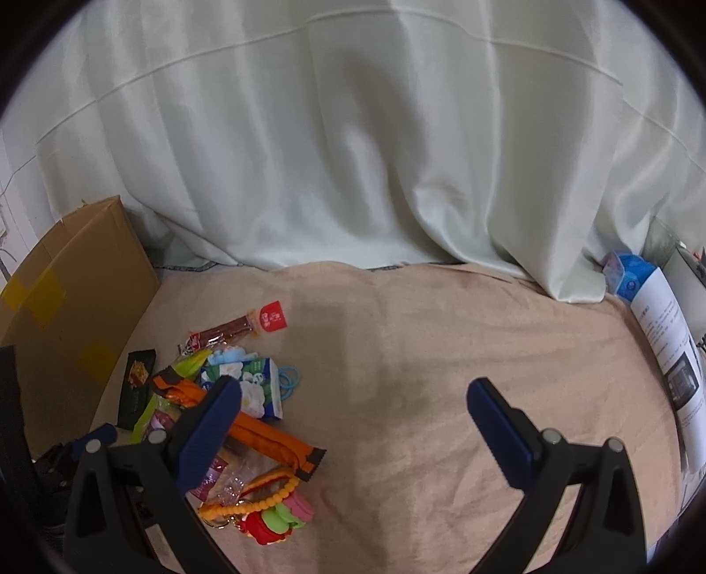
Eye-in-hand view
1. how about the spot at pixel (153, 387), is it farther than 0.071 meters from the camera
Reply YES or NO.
YES.
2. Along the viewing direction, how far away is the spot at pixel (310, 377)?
24.2 centimeters.
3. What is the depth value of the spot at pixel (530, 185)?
22.7 centimeters.
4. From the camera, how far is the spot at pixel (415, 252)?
36.7 centimeters.
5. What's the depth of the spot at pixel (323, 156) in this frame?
28.8 centimeters.
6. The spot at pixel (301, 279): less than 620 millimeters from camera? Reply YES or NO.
YES.
